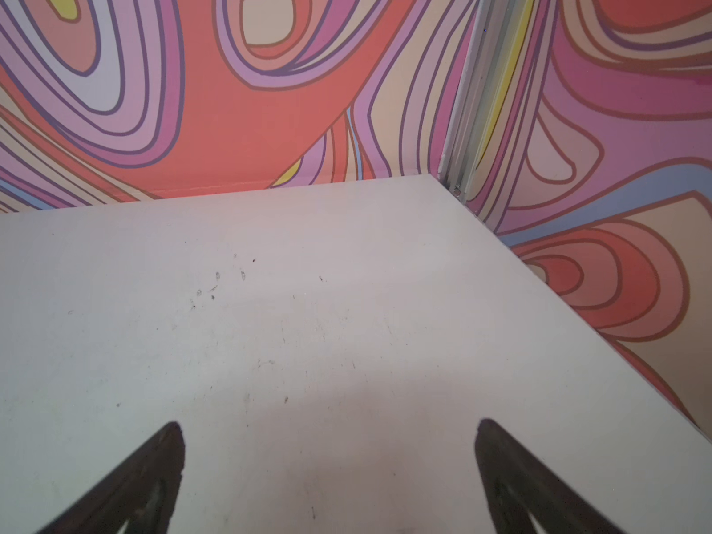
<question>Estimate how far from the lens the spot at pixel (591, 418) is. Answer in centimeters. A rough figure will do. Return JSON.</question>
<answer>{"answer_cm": 20}</answer>
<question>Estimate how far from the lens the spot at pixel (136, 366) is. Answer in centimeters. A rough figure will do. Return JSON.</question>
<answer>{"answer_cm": 20}</answer>
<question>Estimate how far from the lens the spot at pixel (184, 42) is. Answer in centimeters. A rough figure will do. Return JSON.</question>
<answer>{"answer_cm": 31}</answer>
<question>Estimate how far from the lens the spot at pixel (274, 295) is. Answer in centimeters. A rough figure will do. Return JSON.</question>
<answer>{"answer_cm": 26}</answer>
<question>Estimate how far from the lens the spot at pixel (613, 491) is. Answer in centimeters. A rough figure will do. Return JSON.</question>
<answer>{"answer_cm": 17}</answer>
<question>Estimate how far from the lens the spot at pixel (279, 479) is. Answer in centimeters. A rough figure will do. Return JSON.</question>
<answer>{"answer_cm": 16}</answer>
